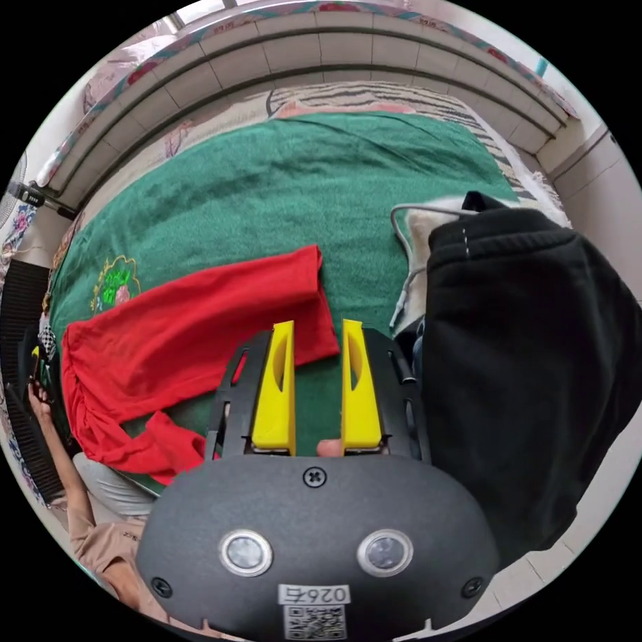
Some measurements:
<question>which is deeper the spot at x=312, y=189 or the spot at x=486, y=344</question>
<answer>I think the spot at x=312, y=189.</answer>
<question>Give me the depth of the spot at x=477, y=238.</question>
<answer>Estimated at 81 mm.</answer>
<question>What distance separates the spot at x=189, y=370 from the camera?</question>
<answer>It's roughly 266 mm from the lens.</answer>
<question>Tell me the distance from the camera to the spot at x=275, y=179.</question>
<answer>288 mm, roughly.</answer>
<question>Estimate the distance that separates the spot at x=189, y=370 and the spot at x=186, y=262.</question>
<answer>It's about 182 mm.</answer>
